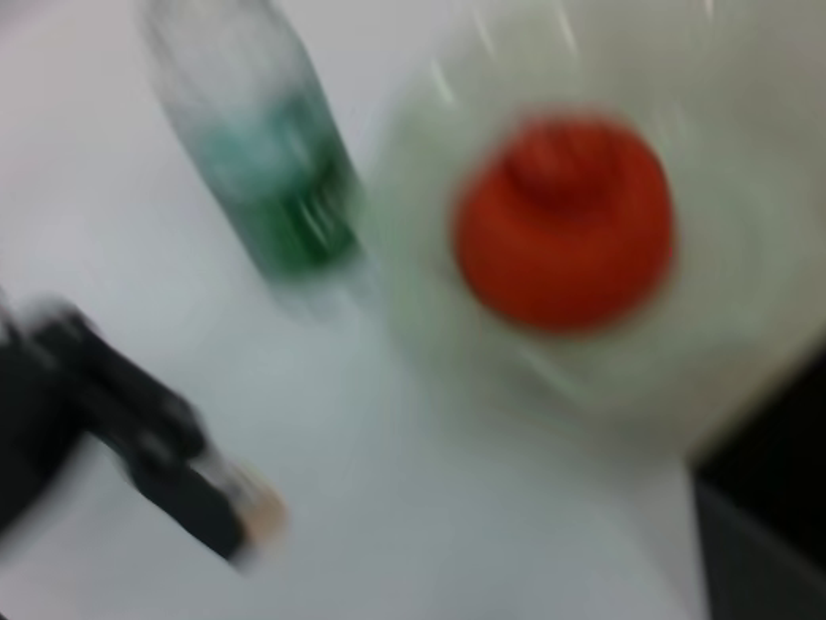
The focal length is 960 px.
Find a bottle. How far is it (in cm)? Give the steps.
Location: (238, 86)
Edge pixels: (190, 156), (326, 98)
Size in pixels = √((326 − 190)² + (156 − 98)²) = 148 px
Real size ≈ 5.7 cm
Depth = focal length × real size / size in pixels = 960 × 5.7 / 148 = 37.0 cm
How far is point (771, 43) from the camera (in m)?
0.403
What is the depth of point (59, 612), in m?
0.408
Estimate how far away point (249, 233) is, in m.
0.393
